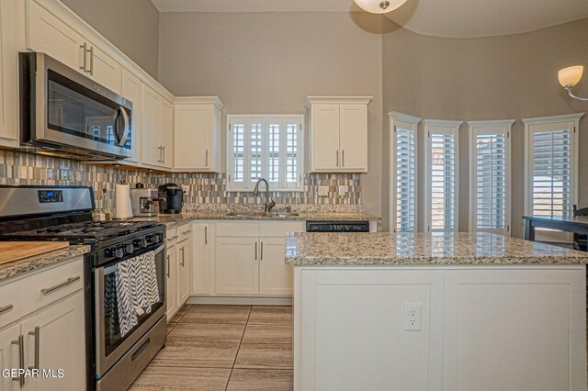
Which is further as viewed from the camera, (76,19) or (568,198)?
(568,198)

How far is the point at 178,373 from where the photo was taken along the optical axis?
2139 mm

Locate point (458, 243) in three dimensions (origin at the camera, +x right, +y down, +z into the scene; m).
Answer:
(0.87, 0.26, 1.69)

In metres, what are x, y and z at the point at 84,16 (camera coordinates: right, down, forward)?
(-1.69, -1.45, 2.57)

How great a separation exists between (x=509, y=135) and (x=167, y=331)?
5.11m

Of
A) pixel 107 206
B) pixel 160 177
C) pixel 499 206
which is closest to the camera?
pixel 107 206

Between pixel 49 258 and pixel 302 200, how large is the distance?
2886mm

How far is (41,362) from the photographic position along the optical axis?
129 centimetres

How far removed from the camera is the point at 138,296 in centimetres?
195

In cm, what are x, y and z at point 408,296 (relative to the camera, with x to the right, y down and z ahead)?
(50, 45, 140)

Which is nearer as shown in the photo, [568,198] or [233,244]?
[233,244]

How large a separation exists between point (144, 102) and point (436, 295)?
2.83 meters

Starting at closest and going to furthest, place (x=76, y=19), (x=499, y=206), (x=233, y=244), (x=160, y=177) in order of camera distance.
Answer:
(x=76, y=19)
(x=233, y=244)
(x=160, y=177)
(x=499, y=206)

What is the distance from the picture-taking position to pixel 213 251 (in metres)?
3.35

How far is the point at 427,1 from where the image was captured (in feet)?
12.2

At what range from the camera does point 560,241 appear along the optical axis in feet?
14.6

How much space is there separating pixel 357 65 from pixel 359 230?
2.09 m

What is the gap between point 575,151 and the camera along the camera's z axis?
430 centimetres

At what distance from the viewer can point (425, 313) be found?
1405 millimetres

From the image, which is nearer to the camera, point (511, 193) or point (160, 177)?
point (160, 177)

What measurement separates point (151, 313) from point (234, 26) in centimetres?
342

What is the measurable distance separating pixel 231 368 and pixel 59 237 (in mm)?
1376

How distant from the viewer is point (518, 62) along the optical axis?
464cm
